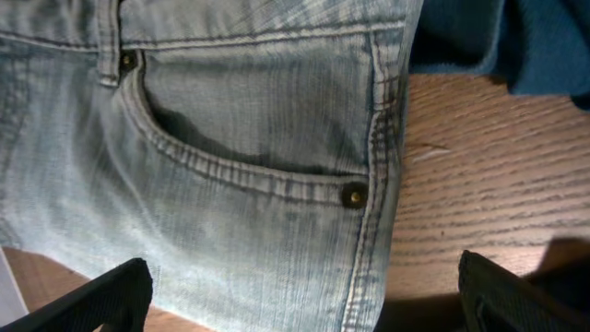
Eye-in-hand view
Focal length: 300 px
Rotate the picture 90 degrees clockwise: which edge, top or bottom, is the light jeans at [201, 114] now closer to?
top

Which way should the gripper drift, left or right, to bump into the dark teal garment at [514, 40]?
right

